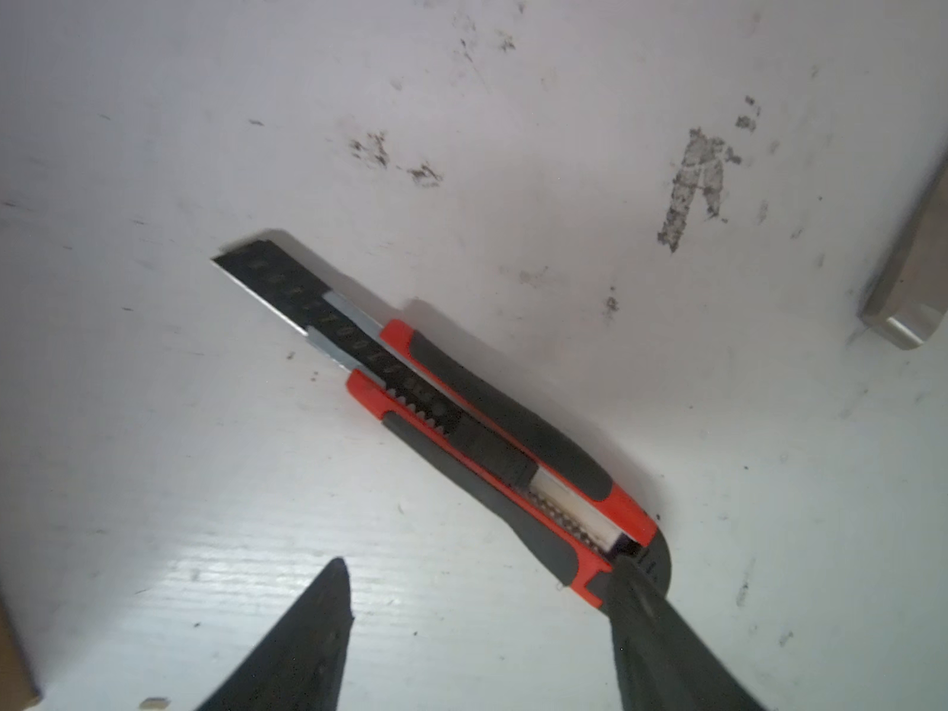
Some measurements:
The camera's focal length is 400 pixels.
<question>Give the distance from the end effector fingertips to the red-and-black utility knife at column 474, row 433. Tell me briefly.</question>
<answer>Looks like 0.051 m.</answer>
